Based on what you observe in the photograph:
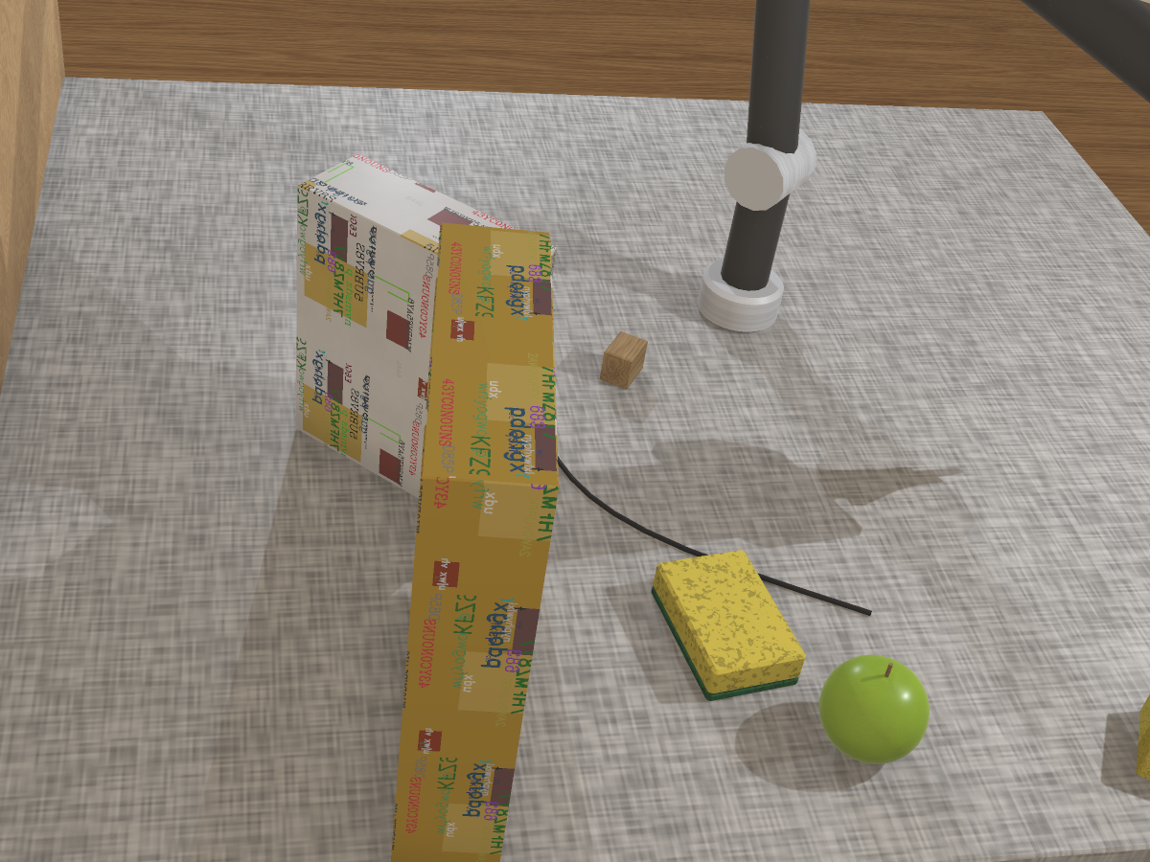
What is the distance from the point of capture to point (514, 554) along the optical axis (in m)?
0.637

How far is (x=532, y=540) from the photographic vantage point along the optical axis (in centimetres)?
63.2

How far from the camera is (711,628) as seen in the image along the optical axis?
0.911m

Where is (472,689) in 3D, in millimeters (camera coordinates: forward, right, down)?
(692, -48, 122)

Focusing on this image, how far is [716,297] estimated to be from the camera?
1.200m

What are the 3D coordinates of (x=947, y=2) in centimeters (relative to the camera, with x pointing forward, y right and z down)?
(367.5, 93.2, -107.3)

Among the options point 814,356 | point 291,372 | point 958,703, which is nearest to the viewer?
point 958,703

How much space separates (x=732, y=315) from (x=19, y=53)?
0.600 meters

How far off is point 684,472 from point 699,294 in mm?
218

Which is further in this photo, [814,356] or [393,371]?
[814,356]

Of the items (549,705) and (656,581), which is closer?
(549,705)

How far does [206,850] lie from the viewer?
30.60 inches

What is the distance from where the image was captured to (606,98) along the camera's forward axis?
1516 mm

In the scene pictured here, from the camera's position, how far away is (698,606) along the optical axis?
3.033 feet

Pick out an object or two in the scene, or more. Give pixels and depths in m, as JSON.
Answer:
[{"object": "block", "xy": [623, 360], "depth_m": 1.120}]

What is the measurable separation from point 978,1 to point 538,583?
11.247 ft

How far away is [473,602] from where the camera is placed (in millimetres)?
656

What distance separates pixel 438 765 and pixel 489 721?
42mm
